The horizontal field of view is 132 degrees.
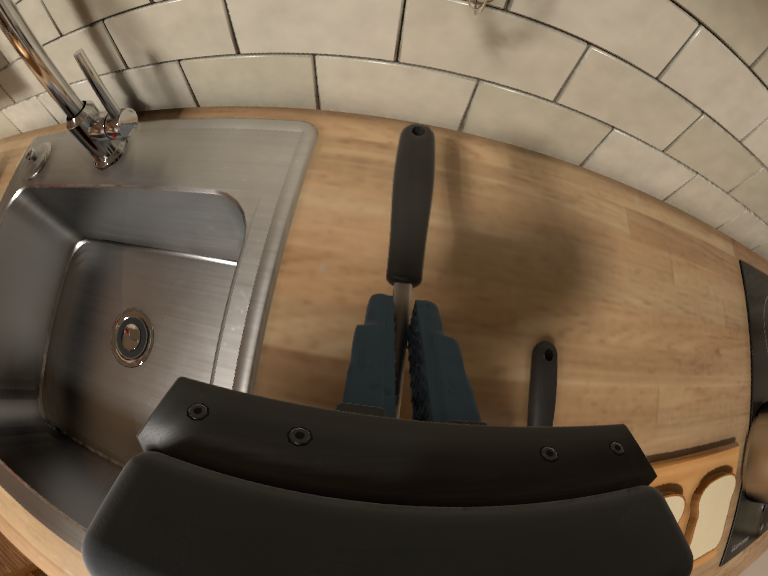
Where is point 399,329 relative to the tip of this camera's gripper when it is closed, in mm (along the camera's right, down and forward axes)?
(-1, 6, -3)

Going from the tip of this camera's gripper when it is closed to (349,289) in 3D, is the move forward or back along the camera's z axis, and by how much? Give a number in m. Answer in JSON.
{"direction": "forward", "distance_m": 0.115}

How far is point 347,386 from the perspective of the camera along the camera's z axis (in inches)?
3.48

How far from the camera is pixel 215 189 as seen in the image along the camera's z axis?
282 mm

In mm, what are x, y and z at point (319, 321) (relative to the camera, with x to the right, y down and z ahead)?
(-51, 26, 258)

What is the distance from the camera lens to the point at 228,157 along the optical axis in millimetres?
293

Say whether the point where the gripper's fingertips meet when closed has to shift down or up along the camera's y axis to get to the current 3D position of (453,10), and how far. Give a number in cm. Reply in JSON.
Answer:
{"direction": "up", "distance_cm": 22.1}

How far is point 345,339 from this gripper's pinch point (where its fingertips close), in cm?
11.3

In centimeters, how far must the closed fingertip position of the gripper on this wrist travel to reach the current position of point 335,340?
11.6

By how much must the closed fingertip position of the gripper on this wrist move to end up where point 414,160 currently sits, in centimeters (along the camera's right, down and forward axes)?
(1.1, -8.9, 3.7)

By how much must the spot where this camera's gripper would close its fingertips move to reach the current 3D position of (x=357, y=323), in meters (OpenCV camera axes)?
(-0.028, 0.015, 0.108)

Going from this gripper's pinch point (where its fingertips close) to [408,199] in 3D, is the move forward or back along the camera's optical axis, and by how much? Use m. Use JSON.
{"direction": "forward", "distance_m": 0.024}

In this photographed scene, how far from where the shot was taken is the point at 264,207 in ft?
0.92

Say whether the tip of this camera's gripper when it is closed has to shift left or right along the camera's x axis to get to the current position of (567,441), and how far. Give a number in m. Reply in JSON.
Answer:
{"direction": "right", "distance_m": 0.033}

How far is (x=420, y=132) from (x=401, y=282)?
116 millimetres

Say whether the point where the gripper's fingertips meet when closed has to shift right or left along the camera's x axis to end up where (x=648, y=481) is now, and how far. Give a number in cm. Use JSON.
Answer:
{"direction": "right", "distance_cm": 5.3}

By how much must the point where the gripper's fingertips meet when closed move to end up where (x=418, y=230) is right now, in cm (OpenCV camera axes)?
(1.0, -4.2, 1.7)

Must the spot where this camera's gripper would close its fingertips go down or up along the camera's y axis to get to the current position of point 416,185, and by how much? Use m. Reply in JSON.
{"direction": "up", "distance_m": 0.070}
